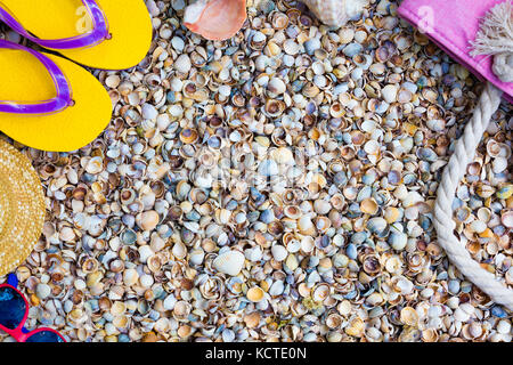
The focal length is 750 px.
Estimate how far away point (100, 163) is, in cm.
83.3
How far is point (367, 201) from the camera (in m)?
0.83
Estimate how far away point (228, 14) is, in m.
0.84
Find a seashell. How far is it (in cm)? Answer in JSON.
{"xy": [229, 262], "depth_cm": 81.5}
